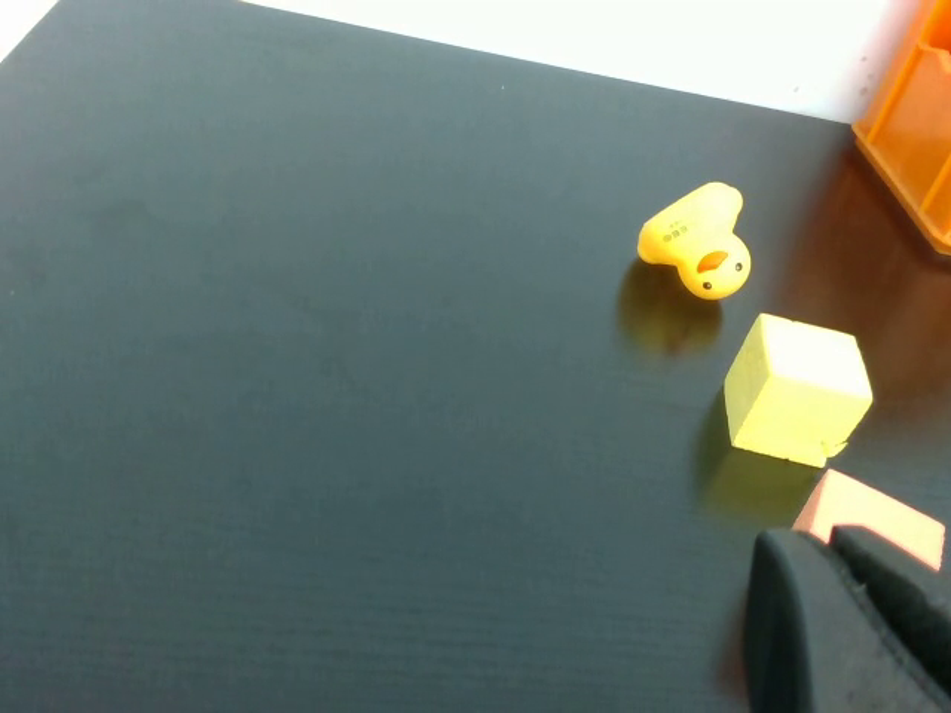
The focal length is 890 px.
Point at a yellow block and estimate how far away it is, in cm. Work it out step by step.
Location: (797, 392)
Opposite edges: (726, 375), (867, 409)
Size in the image = √((867 − 726)² + (409 − 375)²) = 145 px
Physical size ≈ 5.2 cm
Distance from the camera = focal length × physical size ÷ size in the image = 890 × 5.2 ÷ 145 = 31.9 cm
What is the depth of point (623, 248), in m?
0.411
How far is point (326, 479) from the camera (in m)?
0.274
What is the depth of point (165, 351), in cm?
30.2
